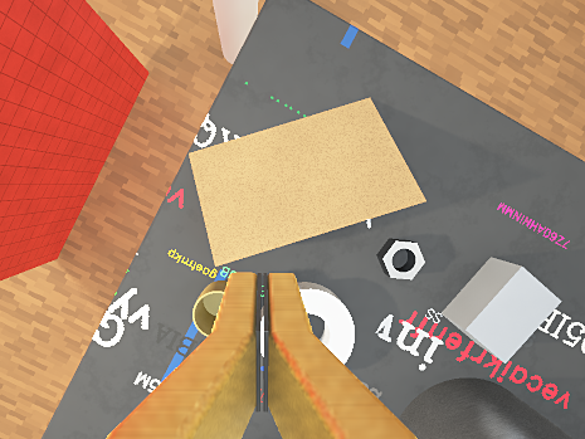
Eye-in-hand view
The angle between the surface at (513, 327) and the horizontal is 0°.
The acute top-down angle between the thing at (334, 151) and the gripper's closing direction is 17°.
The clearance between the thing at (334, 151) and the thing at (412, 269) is 2.6 centimetres.
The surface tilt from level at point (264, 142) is 32°.
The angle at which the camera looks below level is 82°.
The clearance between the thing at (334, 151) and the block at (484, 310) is 8.1 centimetres.
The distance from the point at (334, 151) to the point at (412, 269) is 9.8 centimetres.
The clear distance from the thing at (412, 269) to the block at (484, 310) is 4.0 centimetres.
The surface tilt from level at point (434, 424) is 89°.
